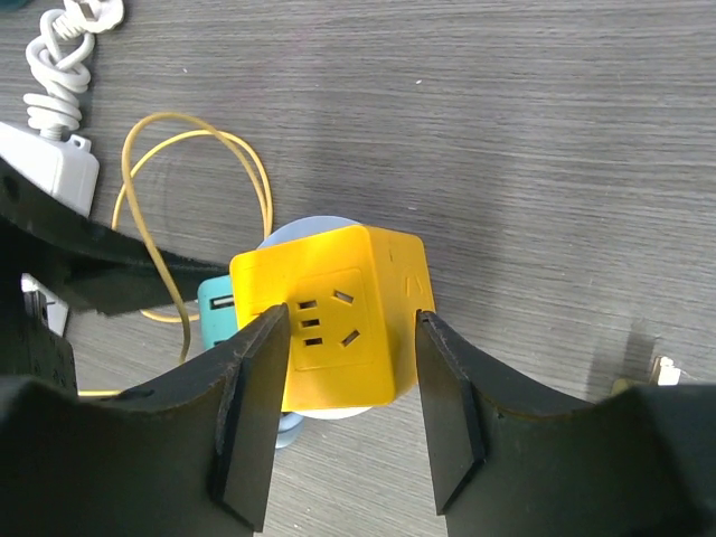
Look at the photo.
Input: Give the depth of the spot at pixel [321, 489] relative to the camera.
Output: Around 258 mm.
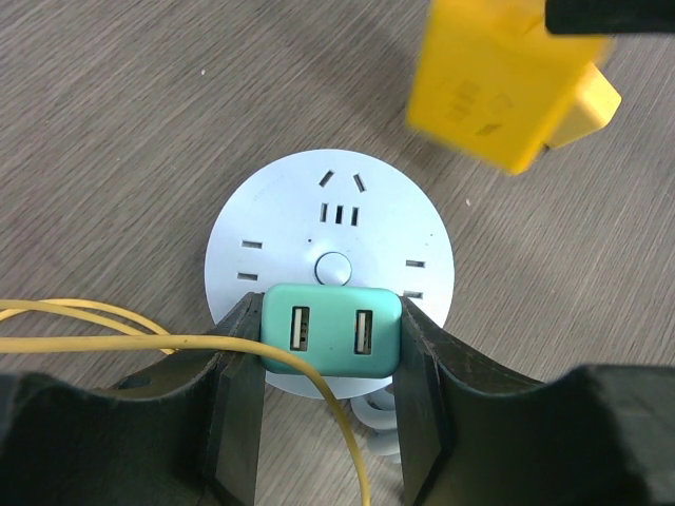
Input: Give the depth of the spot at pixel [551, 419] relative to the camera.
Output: Around 43 mm.
